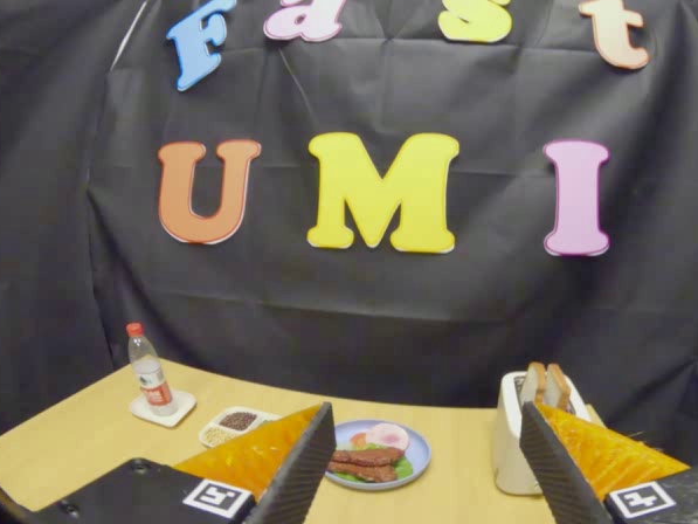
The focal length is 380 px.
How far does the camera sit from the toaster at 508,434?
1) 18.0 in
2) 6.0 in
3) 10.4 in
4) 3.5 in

1

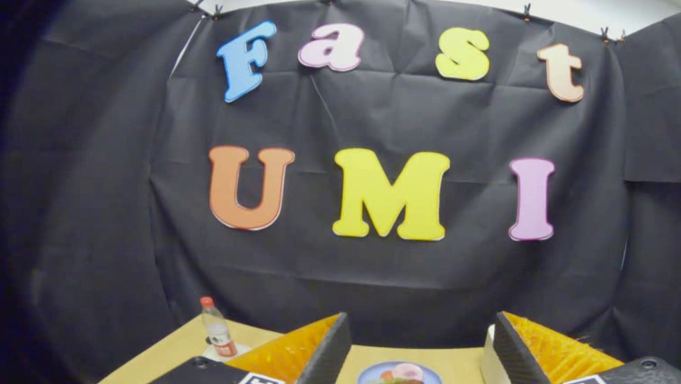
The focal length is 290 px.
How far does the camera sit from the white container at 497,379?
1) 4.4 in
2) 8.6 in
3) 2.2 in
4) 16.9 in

4

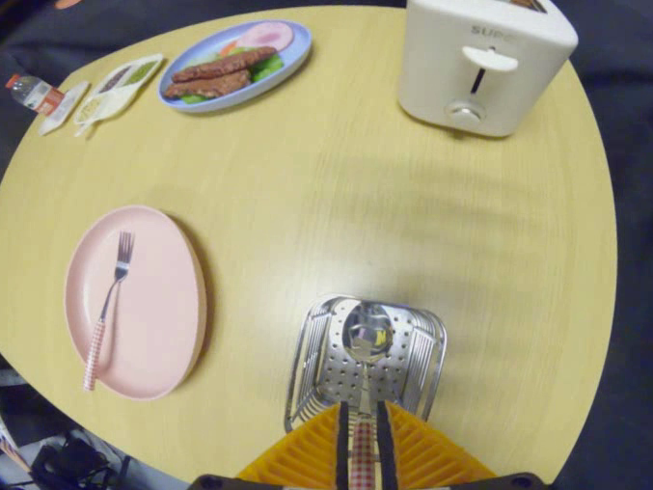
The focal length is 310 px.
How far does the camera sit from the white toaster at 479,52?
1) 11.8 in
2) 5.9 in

2

